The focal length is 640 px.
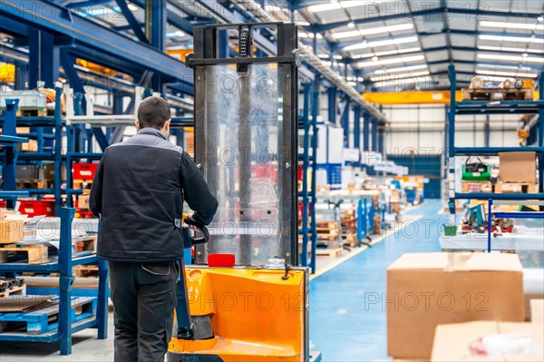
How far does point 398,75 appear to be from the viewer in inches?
1254

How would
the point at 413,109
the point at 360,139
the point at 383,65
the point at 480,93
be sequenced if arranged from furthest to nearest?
the point at 413,109, the point at 360,139, the point at 383,65, the point at 480,93

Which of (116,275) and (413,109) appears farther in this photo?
(413,109)

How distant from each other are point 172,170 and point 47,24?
5590mm

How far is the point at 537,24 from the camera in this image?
1962 cm

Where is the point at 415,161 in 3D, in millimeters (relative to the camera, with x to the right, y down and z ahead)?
(10471, -1453, 46656)

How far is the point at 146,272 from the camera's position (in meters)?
3.34

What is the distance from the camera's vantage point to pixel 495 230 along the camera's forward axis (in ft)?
24.0

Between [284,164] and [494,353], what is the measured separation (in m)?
2.38

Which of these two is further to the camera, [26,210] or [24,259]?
[26,210]

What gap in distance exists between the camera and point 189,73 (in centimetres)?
1243

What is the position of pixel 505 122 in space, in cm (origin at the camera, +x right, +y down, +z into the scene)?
(1504, -380, 4125)

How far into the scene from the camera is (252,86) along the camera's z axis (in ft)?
14.1

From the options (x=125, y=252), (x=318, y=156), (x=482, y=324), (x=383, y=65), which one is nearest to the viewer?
(x=482, y=324)

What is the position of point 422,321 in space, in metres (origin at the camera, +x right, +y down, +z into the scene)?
(0.57, 0.53, 2.40)

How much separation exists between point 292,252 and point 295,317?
0.59 metres

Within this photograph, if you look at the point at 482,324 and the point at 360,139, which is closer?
the point at 482,324

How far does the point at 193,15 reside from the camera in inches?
625

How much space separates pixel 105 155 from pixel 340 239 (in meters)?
10.7

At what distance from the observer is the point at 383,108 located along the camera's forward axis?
4378 centimetres

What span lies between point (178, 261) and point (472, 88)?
213 inches

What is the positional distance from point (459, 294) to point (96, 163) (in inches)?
280

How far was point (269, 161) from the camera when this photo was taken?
4277 mm
